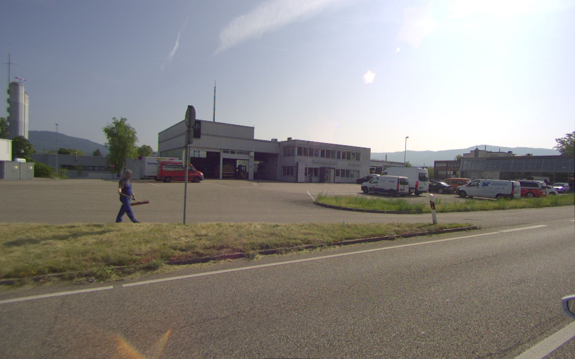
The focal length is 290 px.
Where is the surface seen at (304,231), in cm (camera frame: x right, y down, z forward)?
(35, 117, 725)

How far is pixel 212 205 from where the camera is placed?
13639 millimetres

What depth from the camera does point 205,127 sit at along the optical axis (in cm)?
4398

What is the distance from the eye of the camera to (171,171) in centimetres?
3355

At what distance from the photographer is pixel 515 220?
12.7 metres

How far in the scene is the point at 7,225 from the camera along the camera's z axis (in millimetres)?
6598

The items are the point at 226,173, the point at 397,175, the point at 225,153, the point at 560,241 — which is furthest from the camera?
the point at 226,173

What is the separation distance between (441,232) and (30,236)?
10.2m

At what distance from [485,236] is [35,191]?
21551mm

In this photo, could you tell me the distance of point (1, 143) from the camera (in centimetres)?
3757

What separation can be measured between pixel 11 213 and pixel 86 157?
3218 inches

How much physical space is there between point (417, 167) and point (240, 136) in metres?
28.4

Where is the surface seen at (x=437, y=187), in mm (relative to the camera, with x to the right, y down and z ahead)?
(17084, 661, 33950)

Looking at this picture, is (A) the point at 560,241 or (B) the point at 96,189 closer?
(A) the point at 560,241

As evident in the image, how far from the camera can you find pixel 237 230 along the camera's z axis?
675 cm

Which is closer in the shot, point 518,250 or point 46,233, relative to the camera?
point 46,233

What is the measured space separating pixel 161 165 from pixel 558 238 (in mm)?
33148

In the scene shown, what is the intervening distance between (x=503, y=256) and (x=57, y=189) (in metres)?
22.2

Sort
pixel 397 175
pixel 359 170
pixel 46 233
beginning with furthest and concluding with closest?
1. pixel 359 170
2. pixel 397 175
3. pixel 46 233

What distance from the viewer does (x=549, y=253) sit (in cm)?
641

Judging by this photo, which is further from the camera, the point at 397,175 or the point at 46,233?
the point at 397,175

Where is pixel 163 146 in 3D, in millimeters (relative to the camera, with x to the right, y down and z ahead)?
(-23645, -6330, 55297)

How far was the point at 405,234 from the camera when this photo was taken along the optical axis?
8.40m
